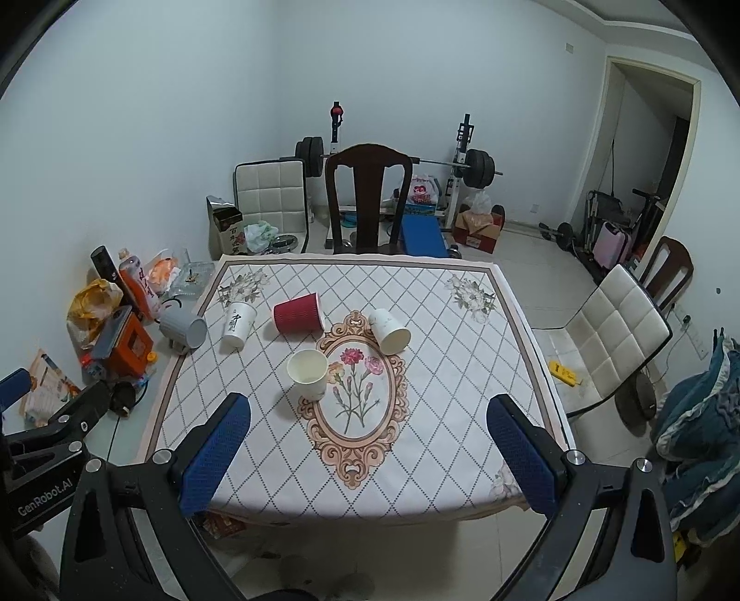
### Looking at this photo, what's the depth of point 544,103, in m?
1.651 m

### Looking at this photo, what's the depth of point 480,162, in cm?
181.0 cm

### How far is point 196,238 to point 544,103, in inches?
112.9 in

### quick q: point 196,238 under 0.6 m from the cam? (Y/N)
N

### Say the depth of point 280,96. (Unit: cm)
166.3 cm

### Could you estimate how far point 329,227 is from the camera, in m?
2.397 m

